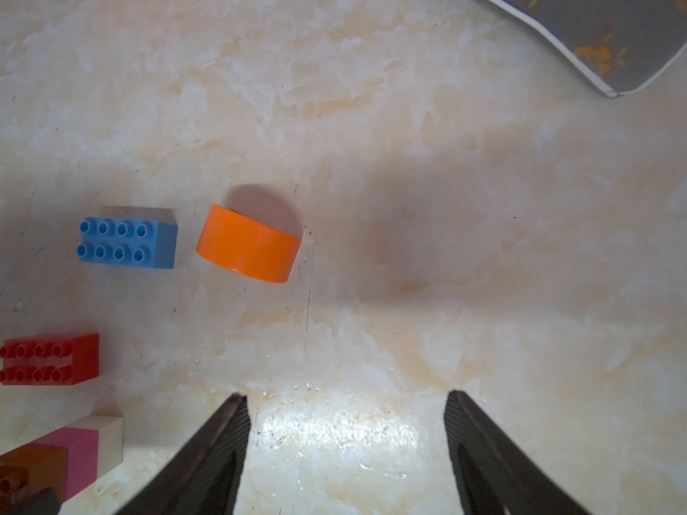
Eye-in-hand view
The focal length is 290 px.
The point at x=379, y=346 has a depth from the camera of 20 cm.
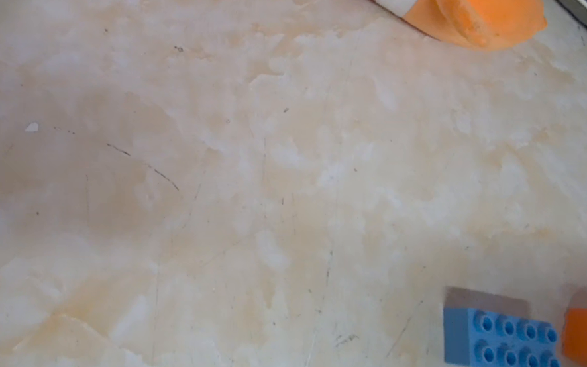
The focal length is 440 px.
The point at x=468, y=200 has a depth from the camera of 35 cm.
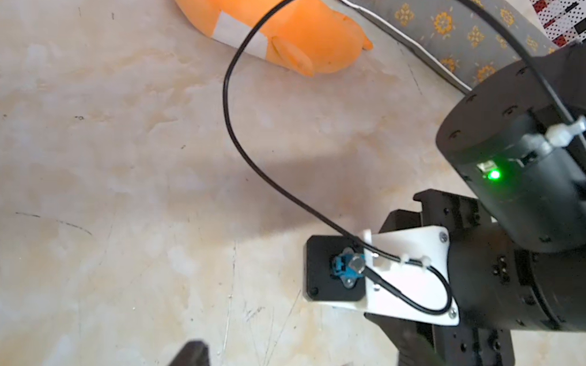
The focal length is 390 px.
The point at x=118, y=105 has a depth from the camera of 31 cm.
